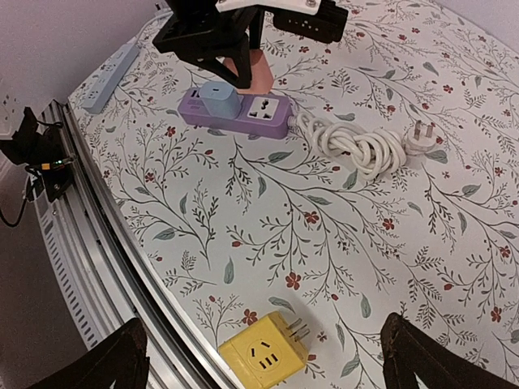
For alignment with the yellow plug, how should the TCP move across and up or down in its own frame (millimetres)?
right by 6 mm, down by 128 mm
What distance along the pointing axis separates the jaws from the yellow plug (millimetres)?
73 mm
